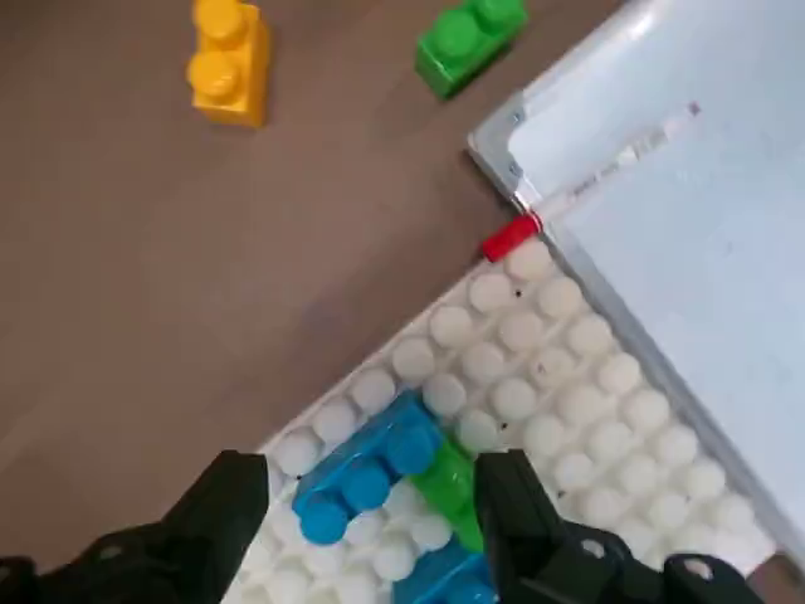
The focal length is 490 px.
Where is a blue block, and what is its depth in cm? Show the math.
Location: (398, 443)
Opposite edges: (301, 525), (431, 416)
Apparent span = sqrt((431 - 301)^2 + (525 - 416)^2) = 170 px
Real span ≈ 9.4 cm
Depth = focal length * real span / apparent span = 490 * 9.4 / 170 = 27.1 cm
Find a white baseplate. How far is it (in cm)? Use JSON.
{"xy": [516, 364], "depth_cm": 31.0}
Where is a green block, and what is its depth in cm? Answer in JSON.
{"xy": [468, 34], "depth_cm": 27.1}
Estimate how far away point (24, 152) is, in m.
0.318
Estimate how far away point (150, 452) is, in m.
0.337
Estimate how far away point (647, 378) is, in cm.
31.8
